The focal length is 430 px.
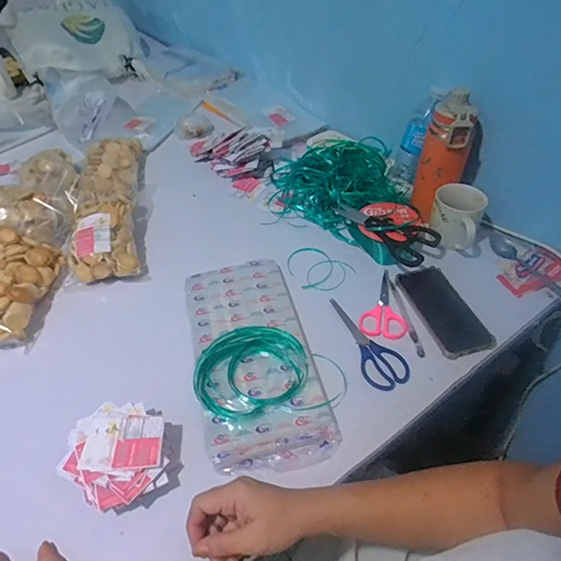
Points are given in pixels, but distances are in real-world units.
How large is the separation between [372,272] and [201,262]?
29.9 centimetres

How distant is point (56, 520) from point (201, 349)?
0.838ft

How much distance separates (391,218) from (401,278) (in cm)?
12.5

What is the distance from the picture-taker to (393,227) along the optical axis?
741 mm

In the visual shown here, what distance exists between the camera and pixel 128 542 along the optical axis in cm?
46.3

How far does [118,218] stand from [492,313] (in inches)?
24.96

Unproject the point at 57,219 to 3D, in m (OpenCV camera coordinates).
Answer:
(-0.400, -0.109, 0.776)

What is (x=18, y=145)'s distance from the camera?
107.2 centimetres

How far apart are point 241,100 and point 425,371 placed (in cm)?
85.7

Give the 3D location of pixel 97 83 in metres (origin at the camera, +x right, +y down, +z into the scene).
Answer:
(-0.478, -0.516, 1.130)

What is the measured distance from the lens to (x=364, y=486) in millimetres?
440

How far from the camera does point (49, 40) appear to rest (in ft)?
4.25

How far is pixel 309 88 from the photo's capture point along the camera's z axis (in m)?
1.10

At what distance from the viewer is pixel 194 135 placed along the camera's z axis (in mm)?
1069

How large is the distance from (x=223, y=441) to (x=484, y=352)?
37.9 centimetres

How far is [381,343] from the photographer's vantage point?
2.063 ft

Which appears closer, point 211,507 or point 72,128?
point 211,507

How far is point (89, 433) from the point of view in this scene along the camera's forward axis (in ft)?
1.66

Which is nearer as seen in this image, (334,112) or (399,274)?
(399,274)

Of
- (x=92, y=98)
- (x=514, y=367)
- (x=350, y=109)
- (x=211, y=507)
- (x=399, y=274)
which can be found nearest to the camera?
(x=211, y=507)

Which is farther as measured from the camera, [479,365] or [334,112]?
[334,112]

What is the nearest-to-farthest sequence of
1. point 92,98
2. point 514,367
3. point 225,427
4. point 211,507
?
1. point 211,507
2. point 225,427
3. point 514,367
4. point 92,98

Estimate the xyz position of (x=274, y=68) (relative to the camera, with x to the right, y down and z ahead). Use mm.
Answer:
(-17, -572, 1163)
